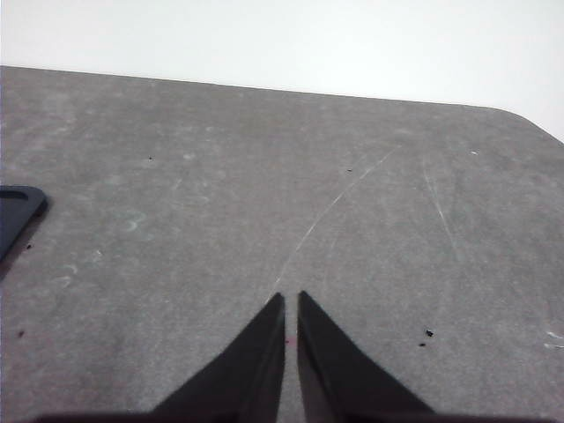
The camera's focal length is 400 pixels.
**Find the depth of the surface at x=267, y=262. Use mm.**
316mm.

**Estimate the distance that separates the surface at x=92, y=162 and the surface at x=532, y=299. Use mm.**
426mm.

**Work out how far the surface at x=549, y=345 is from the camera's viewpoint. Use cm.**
27.7cm.

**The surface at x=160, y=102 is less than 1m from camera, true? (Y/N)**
Y.

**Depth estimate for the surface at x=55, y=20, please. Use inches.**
24.0in.

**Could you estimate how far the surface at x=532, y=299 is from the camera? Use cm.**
31.5cm.

